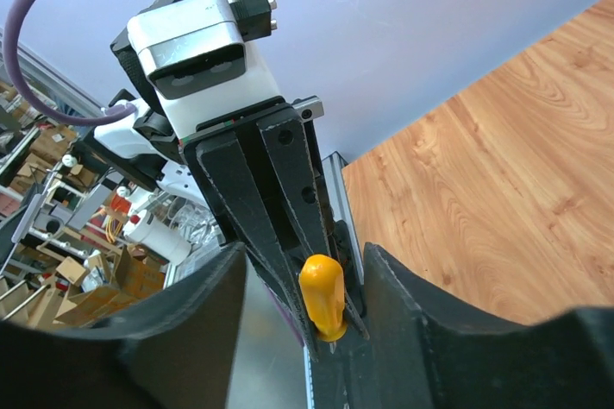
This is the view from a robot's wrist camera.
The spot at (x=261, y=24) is 419 mm above the tabletop.
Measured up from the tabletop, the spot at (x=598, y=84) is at 0 mm.
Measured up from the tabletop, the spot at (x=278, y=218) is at 337 mm.
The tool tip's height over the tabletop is 364 mm.
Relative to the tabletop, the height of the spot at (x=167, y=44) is 441 mm.
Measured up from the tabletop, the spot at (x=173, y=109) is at 417 mm.
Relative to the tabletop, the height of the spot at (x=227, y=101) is 401 mm.
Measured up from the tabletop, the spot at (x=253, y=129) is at 386 mm.
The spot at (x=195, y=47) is 433 mm above the tabletop.
